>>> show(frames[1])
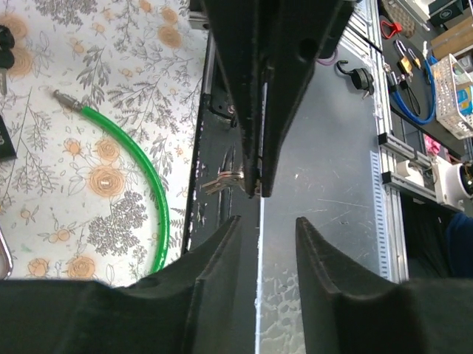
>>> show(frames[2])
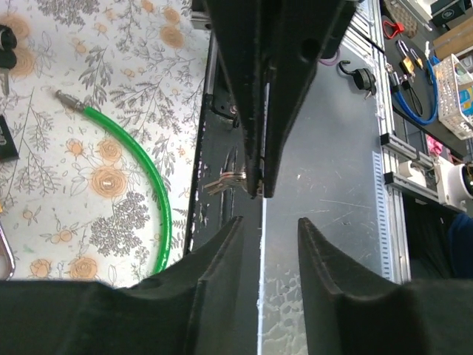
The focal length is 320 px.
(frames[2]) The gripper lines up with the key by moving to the left.
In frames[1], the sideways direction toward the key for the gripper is left.
